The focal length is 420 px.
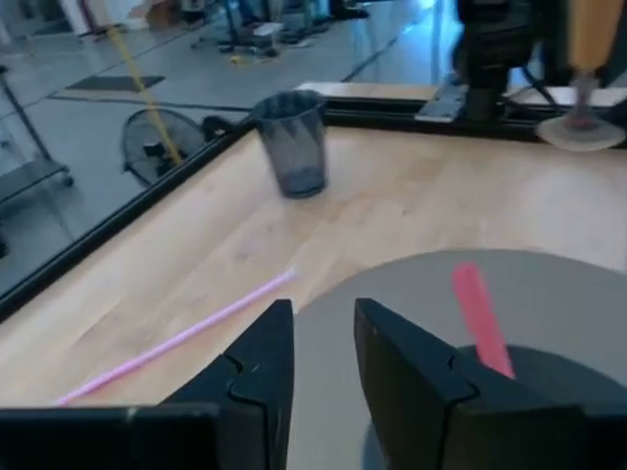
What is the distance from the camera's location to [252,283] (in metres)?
0.430

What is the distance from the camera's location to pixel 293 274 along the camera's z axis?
43.1cm

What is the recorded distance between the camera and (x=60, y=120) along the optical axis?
4045 mm

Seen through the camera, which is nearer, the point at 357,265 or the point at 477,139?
the point at 357,265

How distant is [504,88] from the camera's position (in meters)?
0.558

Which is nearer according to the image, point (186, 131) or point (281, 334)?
point (281, 334)

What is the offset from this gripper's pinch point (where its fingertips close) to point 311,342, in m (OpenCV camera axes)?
(-0.004, 0.071, 0.250)

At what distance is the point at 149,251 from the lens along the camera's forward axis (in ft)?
1.659

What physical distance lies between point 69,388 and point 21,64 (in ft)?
21.206

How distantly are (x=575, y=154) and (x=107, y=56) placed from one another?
19.670 ft

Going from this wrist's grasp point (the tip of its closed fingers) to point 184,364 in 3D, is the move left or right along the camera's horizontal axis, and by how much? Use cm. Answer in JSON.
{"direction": "left", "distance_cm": 11.4}

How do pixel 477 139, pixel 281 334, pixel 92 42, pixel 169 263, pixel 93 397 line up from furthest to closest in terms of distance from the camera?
pixel 92 42
pixel 477 139
pixel 169 263
pixel 93 397
pixel 281 334

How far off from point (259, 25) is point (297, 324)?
16.117ft

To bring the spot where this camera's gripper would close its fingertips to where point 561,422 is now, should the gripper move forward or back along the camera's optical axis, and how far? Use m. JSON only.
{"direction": "back", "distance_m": 0.070}

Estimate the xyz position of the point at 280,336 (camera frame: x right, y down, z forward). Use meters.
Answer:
(-0.007, 0.020, 0.082)

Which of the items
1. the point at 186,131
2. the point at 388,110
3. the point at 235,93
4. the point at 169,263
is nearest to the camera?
the point at 169,263

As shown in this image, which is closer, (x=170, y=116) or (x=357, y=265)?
(x=357, y=265)

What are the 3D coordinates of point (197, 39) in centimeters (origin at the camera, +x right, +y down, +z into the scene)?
(-146.3, -245.9, 523.7)

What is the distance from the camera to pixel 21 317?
44.7cm

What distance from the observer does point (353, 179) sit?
55.6 centimetres

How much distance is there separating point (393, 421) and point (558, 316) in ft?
1.042

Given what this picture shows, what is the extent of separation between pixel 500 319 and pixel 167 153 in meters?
1.745

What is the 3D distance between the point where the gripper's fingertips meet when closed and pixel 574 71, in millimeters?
177

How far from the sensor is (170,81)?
435.8cm

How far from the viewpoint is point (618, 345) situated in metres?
0.316

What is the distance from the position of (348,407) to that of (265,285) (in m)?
0.157

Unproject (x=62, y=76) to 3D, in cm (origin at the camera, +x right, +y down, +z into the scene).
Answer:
(-307.0, -193.8, 492.4)
